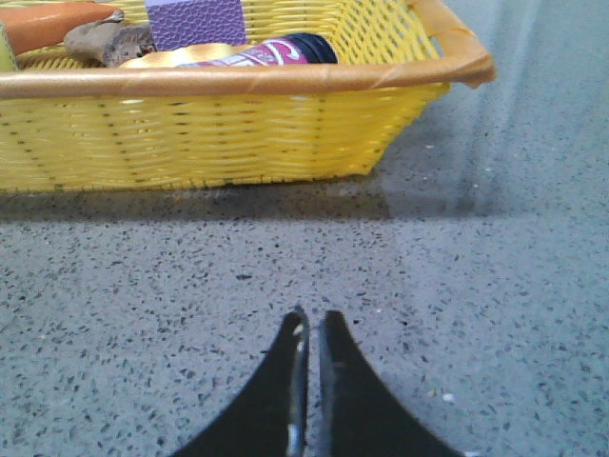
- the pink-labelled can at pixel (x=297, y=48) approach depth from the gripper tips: 14.8cm
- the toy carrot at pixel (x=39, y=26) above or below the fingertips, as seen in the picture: Above
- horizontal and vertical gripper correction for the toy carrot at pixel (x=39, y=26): Left 19.9cm / up 8.2cm
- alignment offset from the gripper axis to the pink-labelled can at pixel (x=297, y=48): Left 0.4cm / up 6.9cm
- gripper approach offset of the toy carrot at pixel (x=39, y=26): 28.6cm
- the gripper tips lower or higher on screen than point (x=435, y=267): Lower
